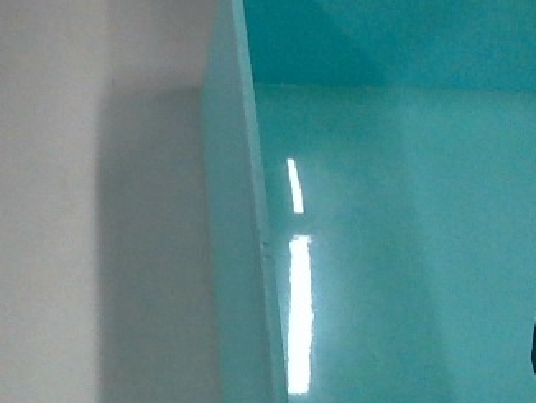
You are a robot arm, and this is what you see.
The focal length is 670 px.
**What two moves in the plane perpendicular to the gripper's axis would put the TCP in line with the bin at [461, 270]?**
right by 4 in, down by 4 in

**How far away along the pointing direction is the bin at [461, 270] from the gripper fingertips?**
6 in

